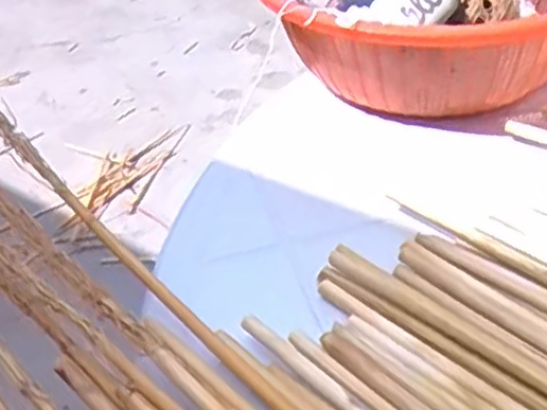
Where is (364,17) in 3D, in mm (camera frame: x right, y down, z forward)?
(57, -117, 466)

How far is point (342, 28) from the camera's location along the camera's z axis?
18.41 inches

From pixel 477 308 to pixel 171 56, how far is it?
1706 mm

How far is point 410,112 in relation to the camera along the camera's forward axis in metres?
0.523

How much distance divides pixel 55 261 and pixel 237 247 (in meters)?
0.102

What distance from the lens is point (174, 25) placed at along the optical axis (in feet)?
6.755

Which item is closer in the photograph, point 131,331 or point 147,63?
point 131,331

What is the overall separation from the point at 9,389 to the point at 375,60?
0.952 ft

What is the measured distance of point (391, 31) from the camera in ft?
1.518

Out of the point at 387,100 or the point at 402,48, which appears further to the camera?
the point at 387,100

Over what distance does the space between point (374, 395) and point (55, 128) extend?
158.0 cm

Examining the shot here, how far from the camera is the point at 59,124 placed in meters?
1.814

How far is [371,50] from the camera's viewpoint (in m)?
0.479

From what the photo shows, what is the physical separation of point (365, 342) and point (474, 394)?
0.055m

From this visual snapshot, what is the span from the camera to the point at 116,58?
1959 millimetres

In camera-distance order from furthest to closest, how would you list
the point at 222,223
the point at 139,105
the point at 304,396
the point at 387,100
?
the point at 139,105 > the point at 387,100 > the point at 222,223 > the point at 304,396

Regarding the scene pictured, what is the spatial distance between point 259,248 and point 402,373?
0.122 metres

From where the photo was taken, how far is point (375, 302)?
15.61 inches

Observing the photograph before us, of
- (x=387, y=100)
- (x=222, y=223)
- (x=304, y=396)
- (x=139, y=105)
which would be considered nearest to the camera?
(x=304, y=396)

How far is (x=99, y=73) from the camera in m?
1.934

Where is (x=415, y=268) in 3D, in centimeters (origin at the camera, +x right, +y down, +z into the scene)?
(7.7, 3.4, 41.1)

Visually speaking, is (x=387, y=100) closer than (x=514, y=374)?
No

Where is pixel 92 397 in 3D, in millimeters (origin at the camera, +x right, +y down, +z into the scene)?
(-82, 87, 350)
